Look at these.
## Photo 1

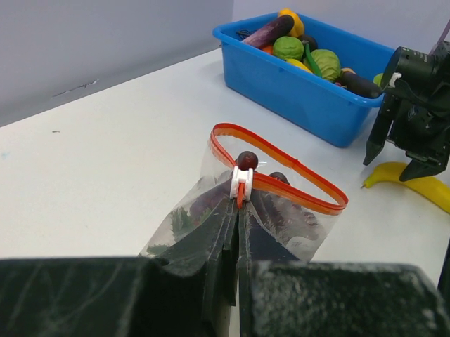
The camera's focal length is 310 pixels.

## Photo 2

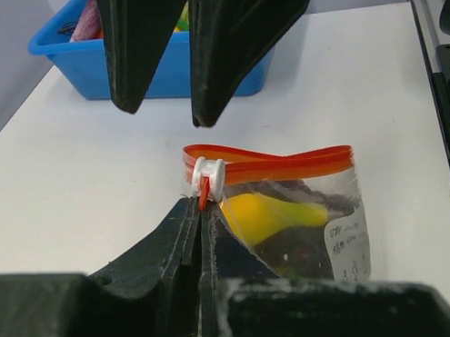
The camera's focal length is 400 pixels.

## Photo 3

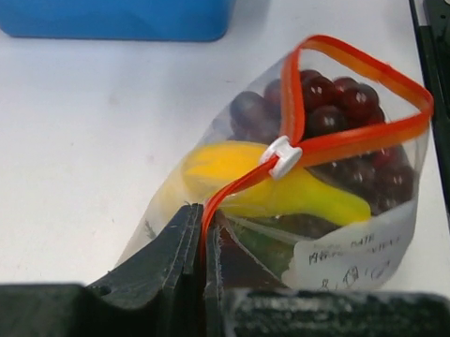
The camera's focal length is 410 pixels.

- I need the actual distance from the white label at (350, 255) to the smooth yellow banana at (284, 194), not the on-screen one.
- About 5.1 cm.
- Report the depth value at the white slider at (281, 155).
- About 14.8 cm.
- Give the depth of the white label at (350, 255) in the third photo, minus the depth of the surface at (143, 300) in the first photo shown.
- 14.4 cm.
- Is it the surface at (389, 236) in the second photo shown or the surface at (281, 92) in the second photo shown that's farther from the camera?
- The surface at (281, 92) in the second photo shown.
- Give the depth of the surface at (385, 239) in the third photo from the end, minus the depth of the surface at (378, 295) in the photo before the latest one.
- 40.0 cm.
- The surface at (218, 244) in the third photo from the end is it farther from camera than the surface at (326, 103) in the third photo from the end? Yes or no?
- No.
